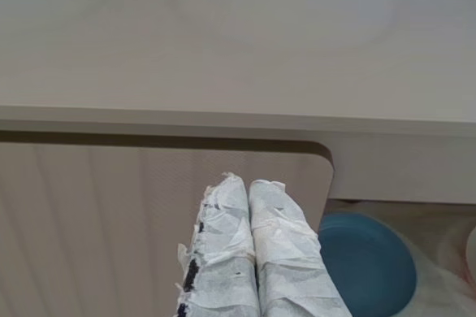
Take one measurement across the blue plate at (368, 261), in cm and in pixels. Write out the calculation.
Actual span ≈ 17.9 cm
Endpoints: (344, 213), (395, 314)
Apparent span = √((395 - 344)² + (314 - 213)²) = 113 px
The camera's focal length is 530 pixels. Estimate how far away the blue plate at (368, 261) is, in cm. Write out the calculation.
Distance from the camera = focal length × actual span / apparent span = 530 × 17.9 / 113 = 84.0 cm
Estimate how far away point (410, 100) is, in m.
0.431
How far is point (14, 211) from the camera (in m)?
0.510
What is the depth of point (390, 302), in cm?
79.3
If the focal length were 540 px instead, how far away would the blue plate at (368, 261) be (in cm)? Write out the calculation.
Distance from the camera = focal length × actual span / apparent span = 540 × 17.9 / 113 = 85.5 cm
